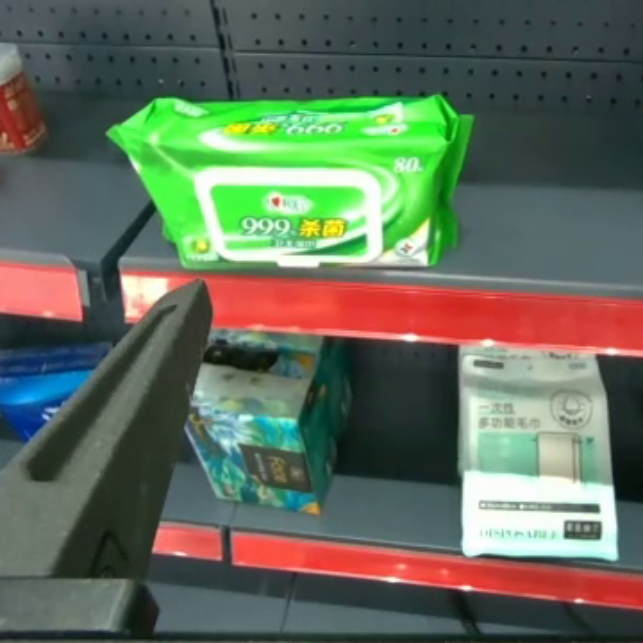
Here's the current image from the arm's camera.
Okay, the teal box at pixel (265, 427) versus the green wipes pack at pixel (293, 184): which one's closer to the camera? The green wipes pack is nearer the lens.
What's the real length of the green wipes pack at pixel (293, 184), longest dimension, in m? Looks like 0.19 meters.
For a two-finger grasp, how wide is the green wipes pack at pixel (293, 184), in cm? Probably around 10 centimeters.
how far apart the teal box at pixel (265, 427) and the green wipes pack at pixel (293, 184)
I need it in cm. That's roughly 30 centimeters.
